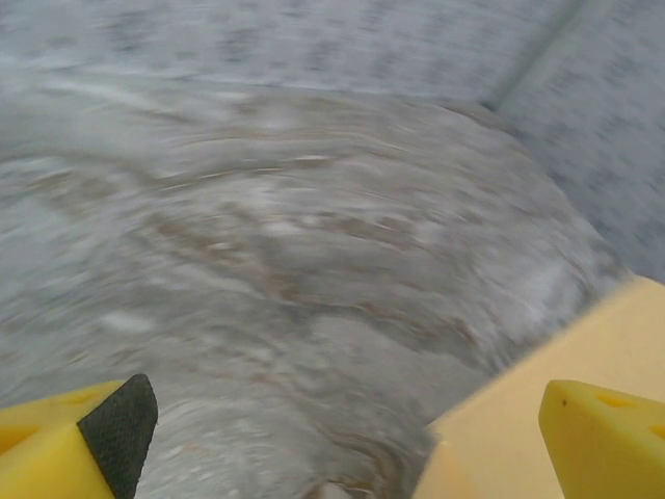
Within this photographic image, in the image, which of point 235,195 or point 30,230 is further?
point 235,195

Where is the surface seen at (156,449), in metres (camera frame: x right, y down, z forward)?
(-0.106, 0.117, 0.237)

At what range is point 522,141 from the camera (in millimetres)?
786

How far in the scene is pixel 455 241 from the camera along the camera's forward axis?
1.552ft

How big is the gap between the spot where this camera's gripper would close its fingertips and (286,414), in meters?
0.21

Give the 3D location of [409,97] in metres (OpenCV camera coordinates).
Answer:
(0.116, -0.245, 0.652)

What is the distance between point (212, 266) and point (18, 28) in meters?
0.28

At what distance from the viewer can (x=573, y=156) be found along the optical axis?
28.17 inches

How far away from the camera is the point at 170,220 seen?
334 millimetres

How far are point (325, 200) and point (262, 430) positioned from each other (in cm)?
23.5

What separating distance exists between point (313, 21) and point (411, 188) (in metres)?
0.23

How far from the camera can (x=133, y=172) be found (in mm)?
347

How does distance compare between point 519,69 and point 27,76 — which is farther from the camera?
point 519,69

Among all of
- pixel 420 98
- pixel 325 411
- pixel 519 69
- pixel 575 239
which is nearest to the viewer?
pixel 325 411

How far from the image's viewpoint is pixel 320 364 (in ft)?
1.03

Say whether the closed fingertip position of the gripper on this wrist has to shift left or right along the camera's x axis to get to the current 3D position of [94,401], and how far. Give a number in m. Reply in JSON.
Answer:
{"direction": "left", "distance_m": 0.049}

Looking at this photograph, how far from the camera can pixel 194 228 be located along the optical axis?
0.34 meters

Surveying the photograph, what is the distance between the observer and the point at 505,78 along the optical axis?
2.506ft

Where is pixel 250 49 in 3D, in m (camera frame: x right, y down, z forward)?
(-0.102, -0.237, 0.479)

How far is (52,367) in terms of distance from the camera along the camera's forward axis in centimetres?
24.0

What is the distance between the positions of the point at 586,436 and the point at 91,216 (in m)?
0.33

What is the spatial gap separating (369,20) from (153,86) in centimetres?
28.5

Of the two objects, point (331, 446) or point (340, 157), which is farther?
point (340, 157)

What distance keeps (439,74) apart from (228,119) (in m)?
0.40

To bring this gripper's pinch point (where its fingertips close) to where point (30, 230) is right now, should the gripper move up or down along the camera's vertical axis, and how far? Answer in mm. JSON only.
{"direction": "up", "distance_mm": 49}

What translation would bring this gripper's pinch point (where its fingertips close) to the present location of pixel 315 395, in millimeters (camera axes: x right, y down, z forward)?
(-18, 71, 204)

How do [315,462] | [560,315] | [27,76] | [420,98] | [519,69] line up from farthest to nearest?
[519,69], [420,98], [560,315], [27,76], [315,462]
